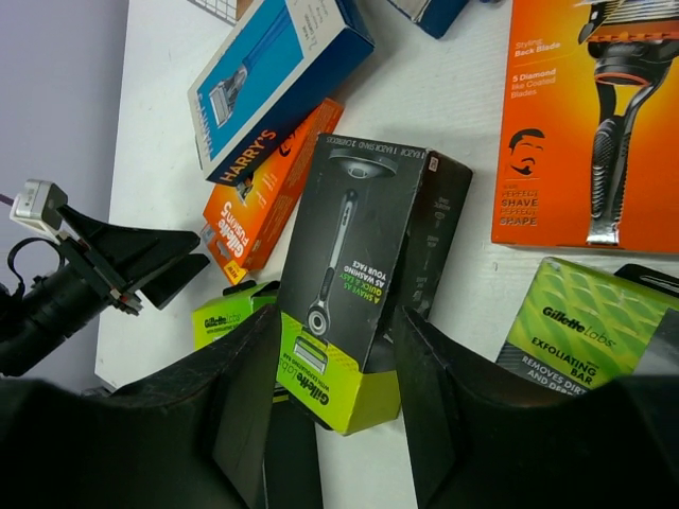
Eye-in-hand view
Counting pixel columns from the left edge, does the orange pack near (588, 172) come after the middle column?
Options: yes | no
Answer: yes
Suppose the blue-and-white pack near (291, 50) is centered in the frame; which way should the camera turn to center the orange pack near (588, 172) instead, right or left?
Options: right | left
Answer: right
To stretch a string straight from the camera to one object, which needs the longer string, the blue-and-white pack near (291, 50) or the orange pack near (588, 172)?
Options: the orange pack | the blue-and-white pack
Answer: the blue-and-white pack
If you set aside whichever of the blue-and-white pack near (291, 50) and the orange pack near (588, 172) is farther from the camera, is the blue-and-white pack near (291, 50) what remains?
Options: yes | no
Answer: no
